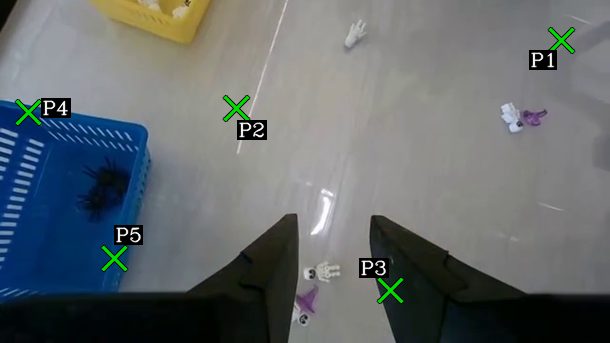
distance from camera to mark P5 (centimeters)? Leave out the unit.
22.3

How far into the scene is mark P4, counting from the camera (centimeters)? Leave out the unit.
23.1

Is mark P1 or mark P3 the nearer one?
mark P3

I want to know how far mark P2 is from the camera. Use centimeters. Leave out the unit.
31.5

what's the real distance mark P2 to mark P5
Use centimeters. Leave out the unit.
17.2

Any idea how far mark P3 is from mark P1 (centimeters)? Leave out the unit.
49.0

